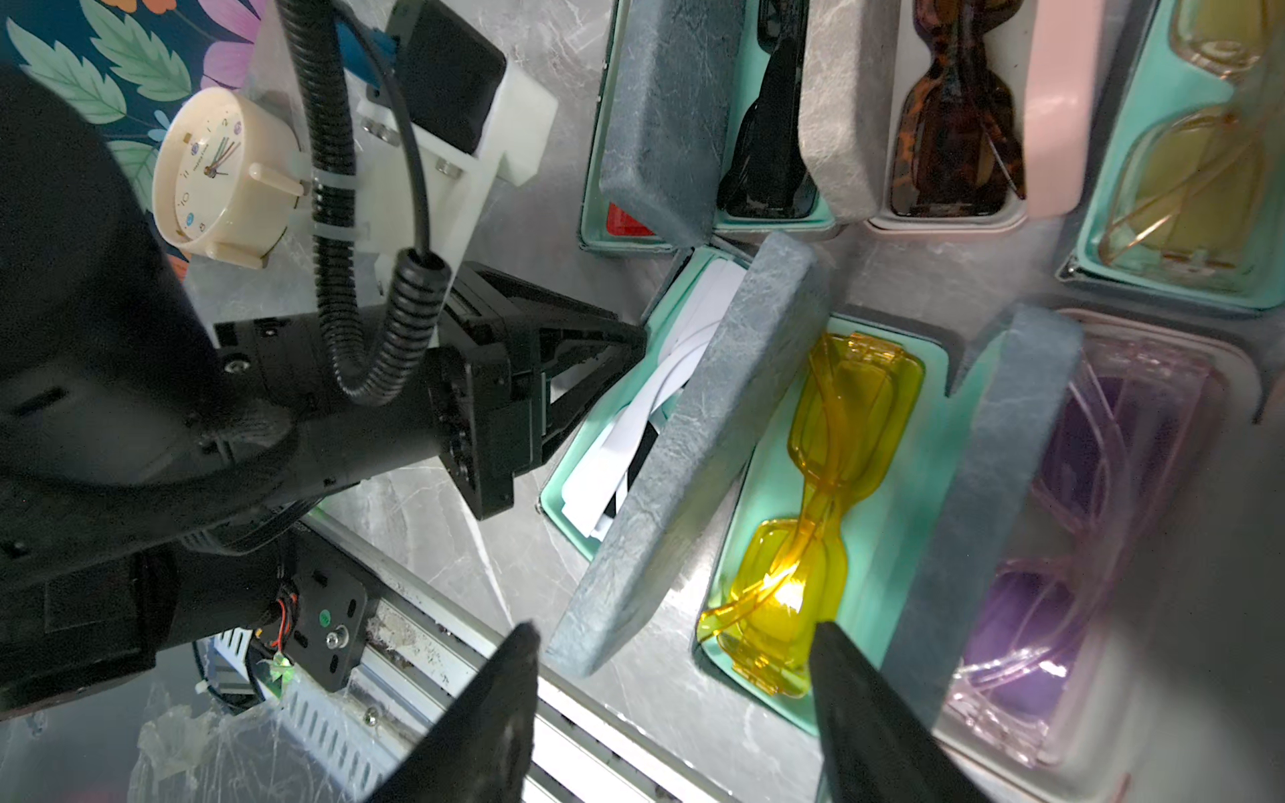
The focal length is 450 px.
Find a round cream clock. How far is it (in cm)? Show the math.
Position in the image: (225, 191)
Opposite edges: (190, 252), (262, 108)
Span in pixels = √((262 − 190)² + (252 − 108)²) = 161 px
True span ≈ 11.8 cm
Distance from the camera = focal length × true span ÷ span in pixels = 450 × 11.8 ÷ 161 = 33.0 cm
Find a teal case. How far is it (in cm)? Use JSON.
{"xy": [1171, 87], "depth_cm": 17.0}
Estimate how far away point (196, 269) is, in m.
0.42
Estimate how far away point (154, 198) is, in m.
0.38
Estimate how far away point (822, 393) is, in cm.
20.0
